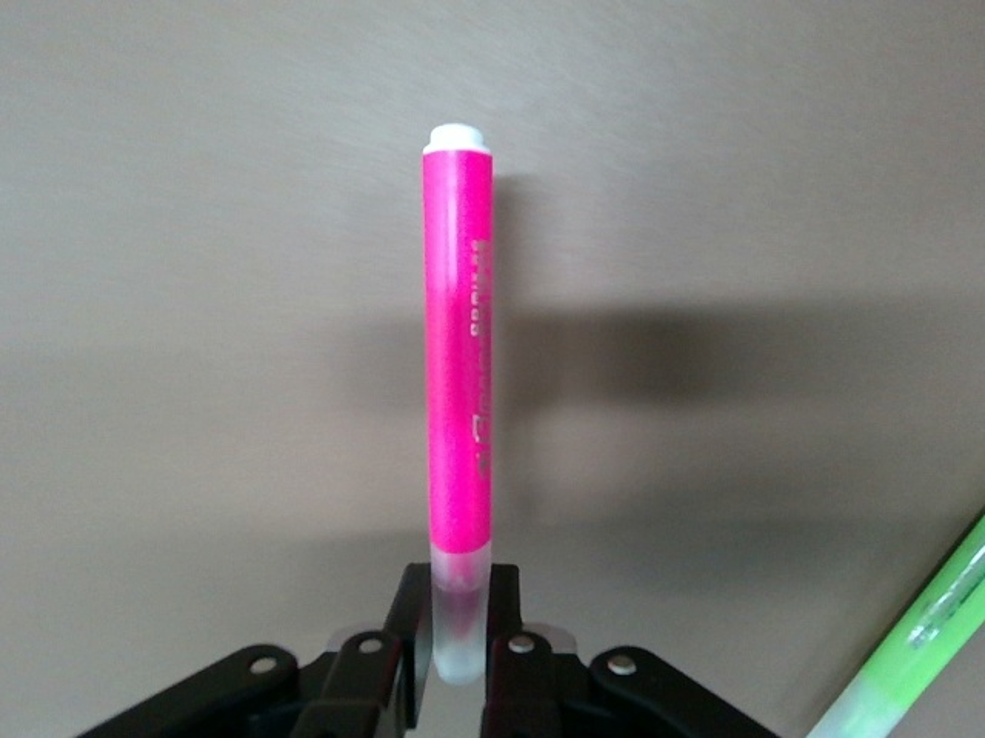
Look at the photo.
Prompt: Need the slim magenta-pink felt marker's length. Give it in cm. Reply in plain English.
Response: The estimate for the length of the slim magenta-pink felt marker is 13.1cm.

Prompt: how wide would u say the slim magenta-pink felt marker is
Give it in cm. Reply in plain English.
Response: Measured across, the slim magenta-pink felt marker comes to 1.5cm.

